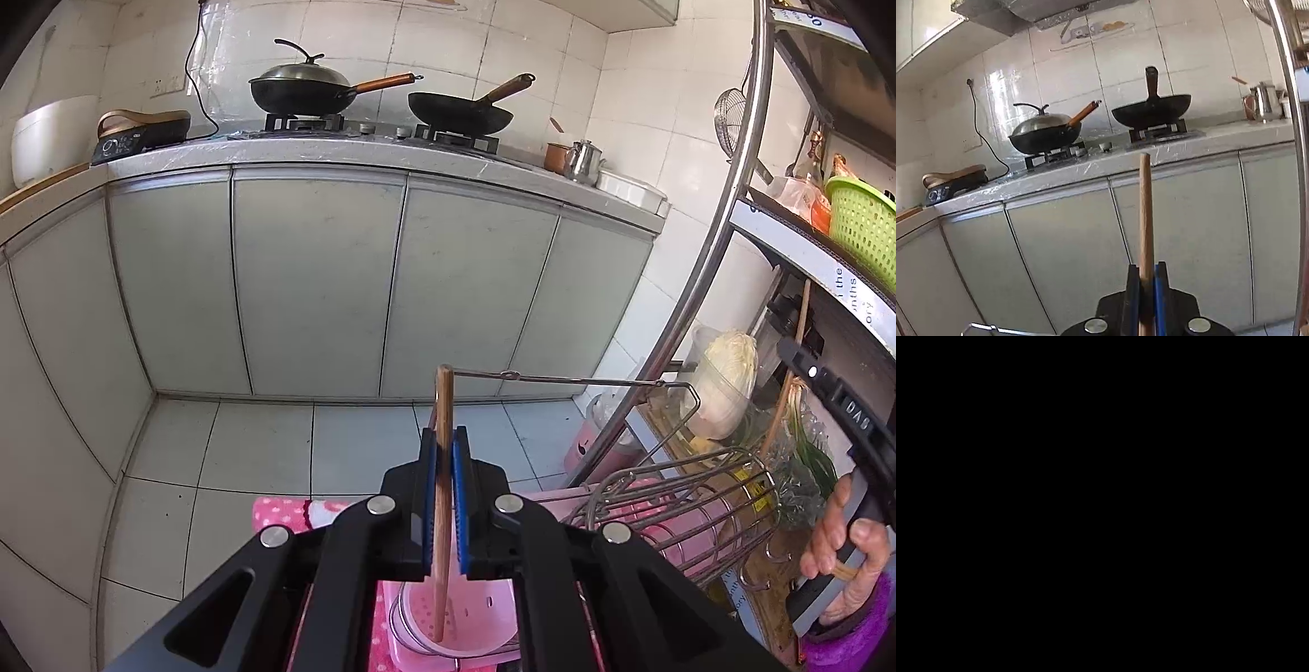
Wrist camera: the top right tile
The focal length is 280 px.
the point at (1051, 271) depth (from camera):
1.0 metres
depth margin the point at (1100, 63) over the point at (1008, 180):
0.3 metres
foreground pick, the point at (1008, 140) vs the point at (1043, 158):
the point at (1043, 158)
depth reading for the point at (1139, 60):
1.3 metres
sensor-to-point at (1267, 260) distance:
0.8 metres
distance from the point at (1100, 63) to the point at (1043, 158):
0.6 metres
